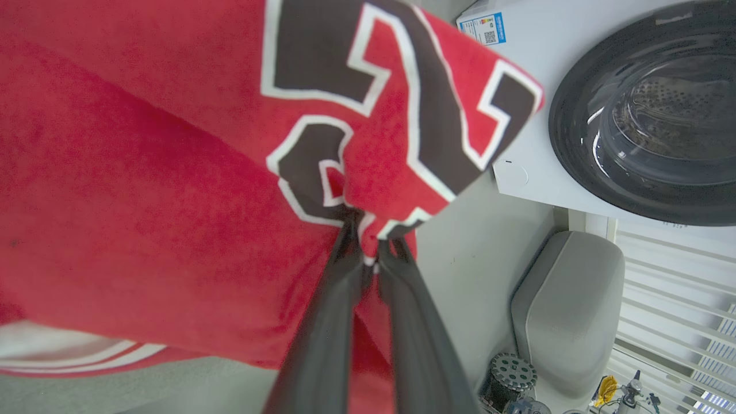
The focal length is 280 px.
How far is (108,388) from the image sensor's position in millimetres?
132

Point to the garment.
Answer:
(143,190)
